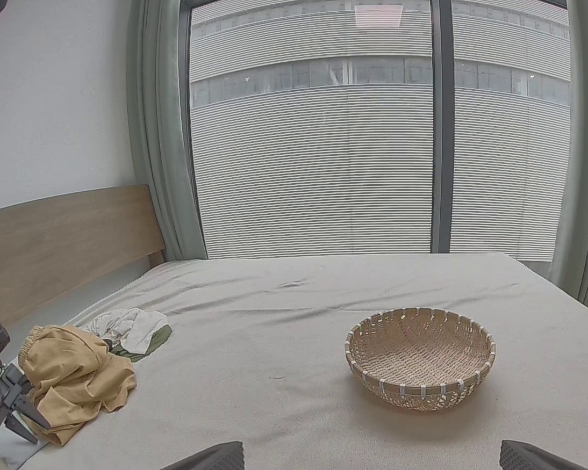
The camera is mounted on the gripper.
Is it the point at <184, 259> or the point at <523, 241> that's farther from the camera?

point at <184, 259>

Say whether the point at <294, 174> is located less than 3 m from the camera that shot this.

yes

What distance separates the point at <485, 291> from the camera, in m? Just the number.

0.76

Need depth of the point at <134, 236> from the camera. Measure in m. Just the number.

1.51

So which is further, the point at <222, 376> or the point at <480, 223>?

point at <480, 223>

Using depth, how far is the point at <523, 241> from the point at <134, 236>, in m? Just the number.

2.11

